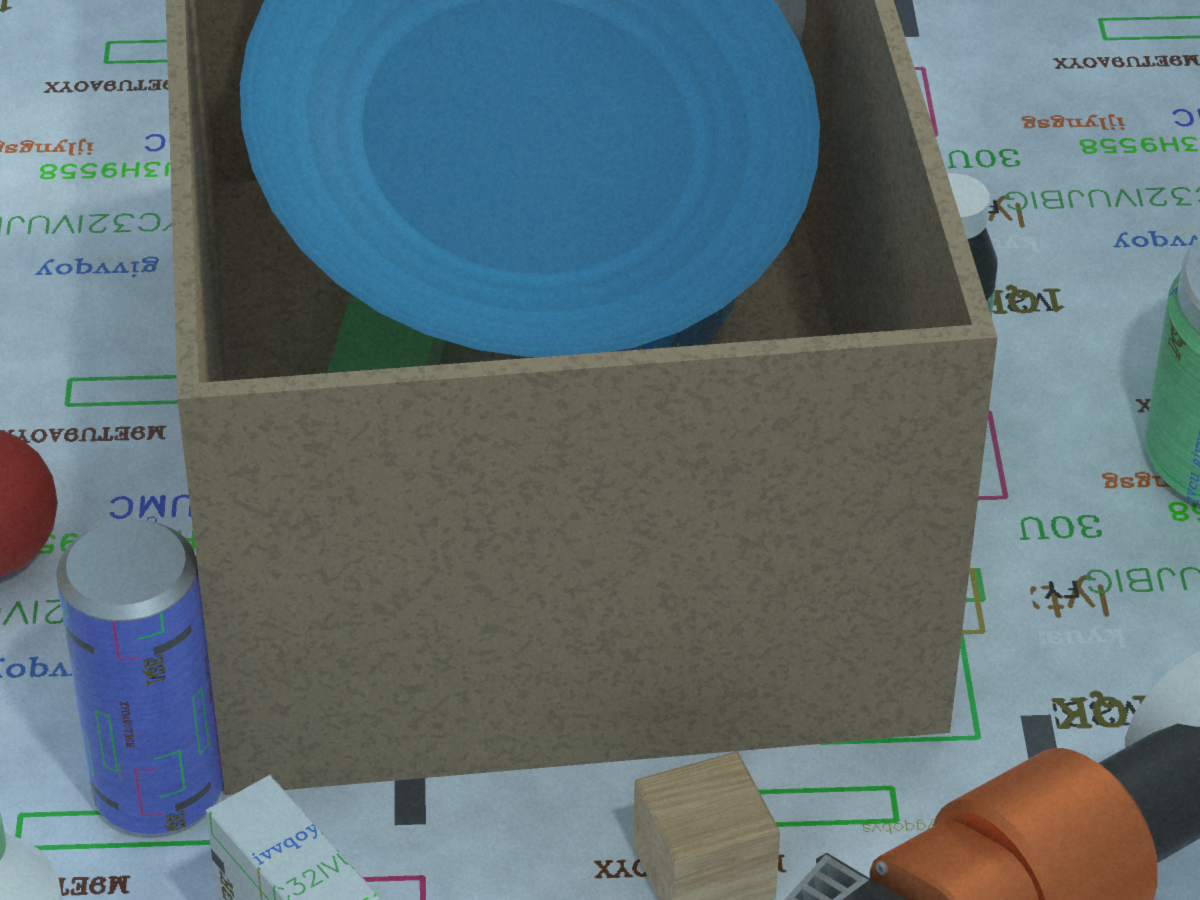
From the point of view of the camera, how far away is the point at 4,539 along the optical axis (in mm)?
1350

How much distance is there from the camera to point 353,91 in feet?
4.331

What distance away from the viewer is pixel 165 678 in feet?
3.995

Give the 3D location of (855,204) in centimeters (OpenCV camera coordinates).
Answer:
(11.3, -10.8, 140.6)

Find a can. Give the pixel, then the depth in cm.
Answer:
(141, 675), 121.2 cm

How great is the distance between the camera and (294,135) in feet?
4.248

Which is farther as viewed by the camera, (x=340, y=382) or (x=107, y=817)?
(x=107, y=817)

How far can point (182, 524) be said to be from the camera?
1410mm

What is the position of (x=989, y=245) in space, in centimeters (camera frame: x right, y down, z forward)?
(17.1, -9.0, 140.1)

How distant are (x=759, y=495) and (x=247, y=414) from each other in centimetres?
20.0

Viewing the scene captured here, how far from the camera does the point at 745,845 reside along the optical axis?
1228 mm

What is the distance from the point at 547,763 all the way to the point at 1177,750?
0.283 metres

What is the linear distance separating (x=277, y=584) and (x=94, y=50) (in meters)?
0.533

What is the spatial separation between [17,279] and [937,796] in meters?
0.526

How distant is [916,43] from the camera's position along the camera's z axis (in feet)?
5.471

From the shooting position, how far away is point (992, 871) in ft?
3.549

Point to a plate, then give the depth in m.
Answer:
[533, 159], 1.317 m

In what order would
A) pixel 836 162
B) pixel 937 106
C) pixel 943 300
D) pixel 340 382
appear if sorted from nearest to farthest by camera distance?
1. pixel 340 382
2. pixel 943 300
3. pixel 836 162
4. pixel 937 106

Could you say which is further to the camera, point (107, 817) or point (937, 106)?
point (937, 106)
